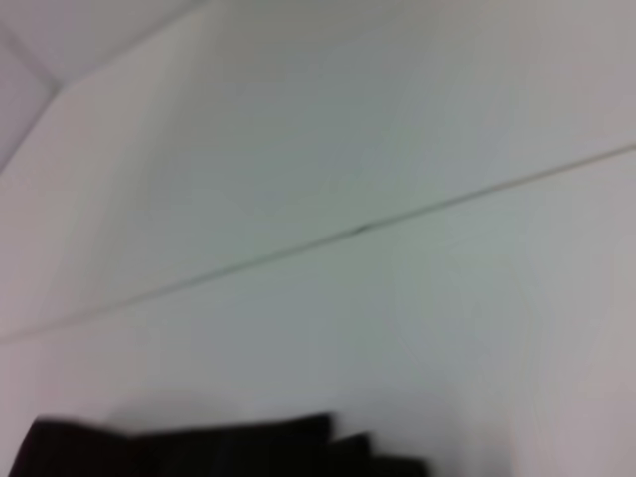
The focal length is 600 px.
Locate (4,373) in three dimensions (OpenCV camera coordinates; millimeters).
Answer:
(-286, 119, 543)

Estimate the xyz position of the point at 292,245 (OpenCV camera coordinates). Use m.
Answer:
(-0.022, 0.004, 0.421)

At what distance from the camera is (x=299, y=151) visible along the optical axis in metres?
0.50

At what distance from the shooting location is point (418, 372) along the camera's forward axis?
0.970ft

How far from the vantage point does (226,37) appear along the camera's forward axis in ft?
2.65

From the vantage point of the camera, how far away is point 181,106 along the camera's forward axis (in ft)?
2.40

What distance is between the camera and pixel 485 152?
1.225 ft

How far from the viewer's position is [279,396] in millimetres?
337

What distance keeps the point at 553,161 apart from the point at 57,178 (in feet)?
2.25

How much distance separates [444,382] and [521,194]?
0.12 meters

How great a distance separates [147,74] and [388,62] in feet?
1.66

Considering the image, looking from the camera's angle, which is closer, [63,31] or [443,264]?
[443,264]

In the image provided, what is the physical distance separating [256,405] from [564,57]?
0.953 ft

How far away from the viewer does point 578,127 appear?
1.128ft

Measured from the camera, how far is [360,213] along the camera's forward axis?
0.40m

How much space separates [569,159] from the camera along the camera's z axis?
33.1 centimetres

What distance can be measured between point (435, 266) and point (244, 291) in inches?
5.74

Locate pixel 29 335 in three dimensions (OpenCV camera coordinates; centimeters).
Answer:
(-27.4, 8.9, 56.4)

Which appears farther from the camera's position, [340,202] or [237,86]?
[237,86]

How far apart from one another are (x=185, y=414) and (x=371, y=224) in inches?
6.52

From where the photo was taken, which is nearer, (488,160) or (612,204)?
(612,204)

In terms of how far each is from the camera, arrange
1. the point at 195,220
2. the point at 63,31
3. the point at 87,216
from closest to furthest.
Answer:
1. the point at 195,220
2. the point at 87,216
3. the point at 63,31

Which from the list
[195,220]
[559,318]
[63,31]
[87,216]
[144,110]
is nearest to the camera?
[559,318]
